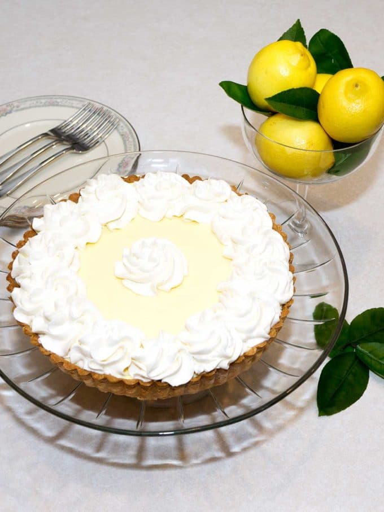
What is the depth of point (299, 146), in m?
0.663
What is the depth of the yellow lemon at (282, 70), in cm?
66.6
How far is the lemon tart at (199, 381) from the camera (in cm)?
61.4
